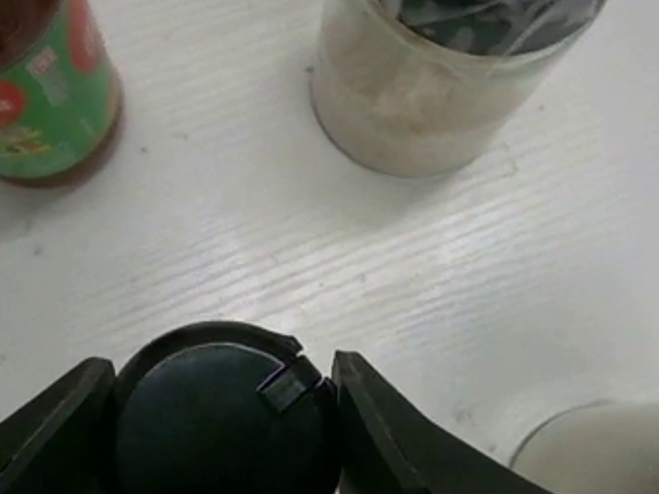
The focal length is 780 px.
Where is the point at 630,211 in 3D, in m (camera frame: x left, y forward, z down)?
(-0.097, 0.263, -0.011)

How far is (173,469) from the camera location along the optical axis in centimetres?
12.1

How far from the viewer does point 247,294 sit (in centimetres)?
24.3

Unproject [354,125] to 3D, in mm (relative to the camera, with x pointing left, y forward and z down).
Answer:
(-7, 234, -36)

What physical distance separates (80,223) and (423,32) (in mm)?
128

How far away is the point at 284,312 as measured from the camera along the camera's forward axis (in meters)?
0.243

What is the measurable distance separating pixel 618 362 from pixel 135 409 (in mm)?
177

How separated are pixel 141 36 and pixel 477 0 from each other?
0.139m

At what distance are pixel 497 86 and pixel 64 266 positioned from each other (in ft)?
0.455

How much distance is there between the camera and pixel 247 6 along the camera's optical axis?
10.44 inches

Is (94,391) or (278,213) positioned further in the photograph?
(278,213)

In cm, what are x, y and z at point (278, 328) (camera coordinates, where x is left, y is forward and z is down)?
(1.6, 24.2, 2.5)

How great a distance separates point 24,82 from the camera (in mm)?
176

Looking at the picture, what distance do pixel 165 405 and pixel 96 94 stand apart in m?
0.117

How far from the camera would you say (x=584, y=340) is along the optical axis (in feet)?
0.827

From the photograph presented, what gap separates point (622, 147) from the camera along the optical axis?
268 millimetres

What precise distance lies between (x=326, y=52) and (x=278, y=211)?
0.175 feet

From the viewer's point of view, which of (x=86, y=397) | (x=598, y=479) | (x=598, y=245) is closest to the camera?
(x=86, y=397)

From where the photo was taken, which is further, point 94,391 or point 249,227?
point 249,227

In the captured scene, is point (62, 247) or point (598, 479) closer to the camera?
point (598, 479)

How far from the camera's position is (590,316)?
0.254 meters

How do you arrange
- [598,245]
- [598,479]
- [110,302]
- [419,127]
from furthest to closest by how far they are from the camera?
[598,245] → [110,302] → [419,127] → [598,479]

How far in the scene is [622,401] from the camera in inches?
9.76
